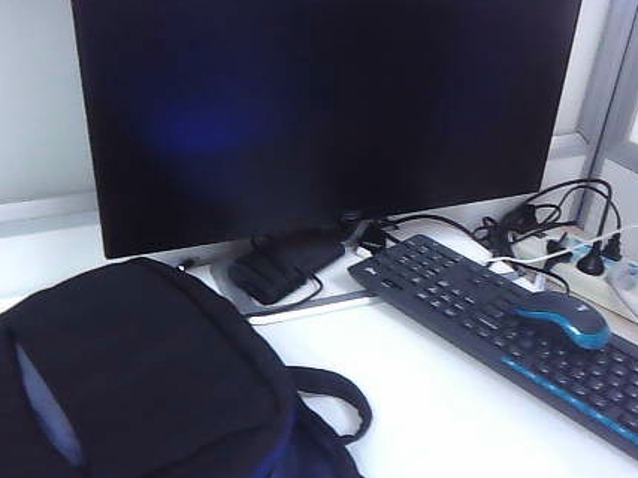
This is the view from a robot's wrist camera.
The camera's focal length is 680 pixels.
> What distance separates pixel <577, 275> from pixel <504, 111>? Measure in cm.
28.0 centimeters.
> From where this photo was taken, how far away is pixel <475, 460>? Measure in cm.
58.4 centimeters.
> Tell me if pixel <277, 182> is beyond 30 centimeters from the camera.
Yes.
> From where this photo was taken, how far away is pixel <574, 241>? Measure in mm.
951 millimeters.
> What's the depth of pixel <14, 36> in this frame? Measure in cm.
66.3 centimeters.
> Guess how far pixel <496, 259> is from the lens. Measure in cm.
89.1 centimeters.
